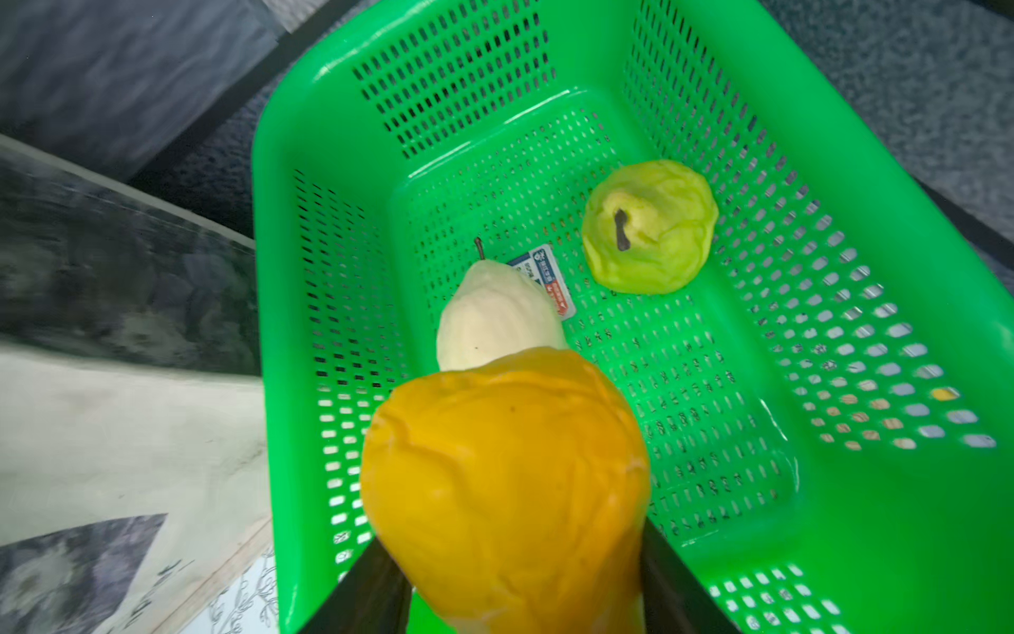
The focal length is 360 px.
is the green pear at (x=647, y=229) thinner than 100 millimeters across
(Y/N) Y
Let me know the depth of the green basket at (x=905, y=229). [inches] Looks like 5 inches.
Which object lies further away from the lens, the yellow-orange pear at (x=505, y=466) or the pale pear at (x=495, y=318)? The pale pear lies farther out.
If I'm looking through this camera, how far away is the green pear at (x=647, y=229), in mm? About 155 millimeters.
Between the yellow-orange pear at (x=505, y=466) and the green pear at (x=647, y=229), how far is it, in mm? Roughly 125 millimeters.
